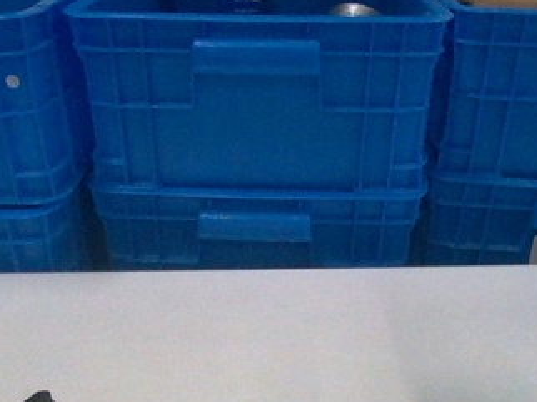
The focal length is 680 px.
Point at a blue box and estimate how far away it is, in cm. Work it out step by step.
Position in the image: (297, 97)
Edges: (85, 69), (432, 69)
Apparent size = 432 − 85 = 347 px
True size ≈ 29.0 cm
Distance = focal length × true size / apparent size = 680 × 29.0 / 347 = 56.8 cm
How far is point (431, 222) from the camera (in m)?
0.68
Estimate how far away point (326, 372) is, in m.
0.48
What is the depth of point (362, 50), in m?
0.55
